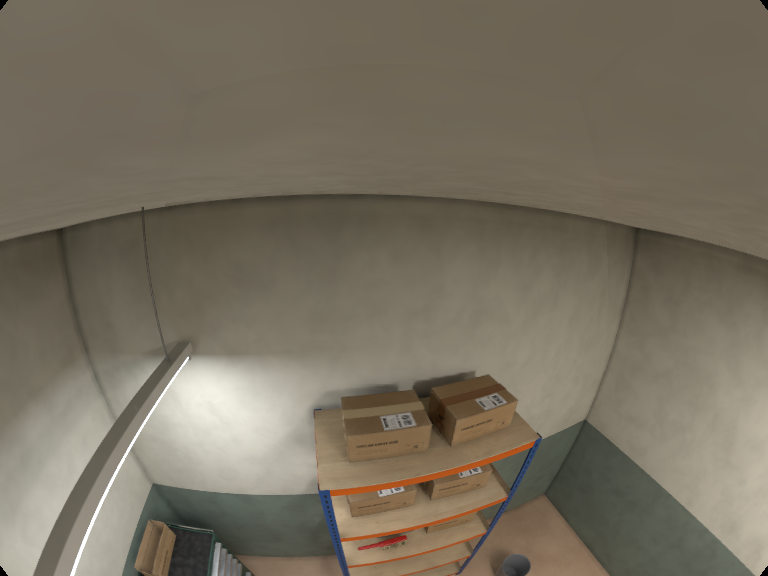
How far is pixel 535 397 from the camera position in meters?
1.52

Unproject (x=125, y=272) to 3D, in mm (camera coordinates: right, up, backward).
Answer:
(-1053, 63, -826)

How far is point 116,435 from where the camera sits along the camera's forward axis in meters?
0.41

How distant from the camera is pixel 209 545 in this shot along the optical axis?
36.56 inches

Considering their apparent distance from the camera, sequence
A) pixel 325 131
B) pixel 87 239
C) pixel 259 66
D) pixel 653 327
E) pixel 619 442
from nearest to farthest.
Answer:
pixel 259 66 → pixel 325 131 → pixel 87 239 → pixel 653 327 → pixel 619 442

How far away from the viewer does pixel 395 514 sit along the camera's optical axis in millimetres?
1020

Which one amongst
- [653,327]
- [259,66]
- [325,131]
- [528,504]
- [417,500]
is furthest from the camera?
[528,504]

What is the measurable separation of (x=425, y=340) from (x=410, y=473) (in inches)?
22.01

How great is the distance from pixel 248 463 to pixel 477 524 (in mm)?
1374

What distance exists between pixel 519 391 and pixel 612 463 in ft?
4.25

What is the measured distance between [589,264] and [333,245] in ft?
4.60

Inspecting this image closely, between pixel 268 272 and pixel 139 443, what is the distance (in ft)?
4.41

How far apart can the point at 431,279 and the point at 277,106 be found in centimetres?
105.1

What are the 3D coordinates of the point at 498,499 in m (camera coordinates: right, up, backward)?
(0.562, -1.037, -1.053)

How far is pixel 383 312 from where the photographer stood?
3.691 ft

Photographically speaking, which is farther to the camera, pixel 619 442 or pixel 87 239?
pixel 619 442

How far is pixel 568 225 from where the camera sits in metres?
1.23

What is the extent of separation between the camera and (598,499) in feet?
4.78

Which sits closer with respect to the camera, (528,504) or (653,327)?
(653,327)

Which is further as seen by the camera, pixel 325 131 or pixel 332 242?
pixel 332 242

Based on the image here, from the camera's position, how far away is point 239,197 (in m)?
0.84

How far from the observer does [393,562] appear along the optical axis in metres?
1.29

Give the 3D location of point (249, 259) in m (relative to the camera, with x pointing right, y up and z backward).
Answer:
(-0.486, 0.103, -0.951)
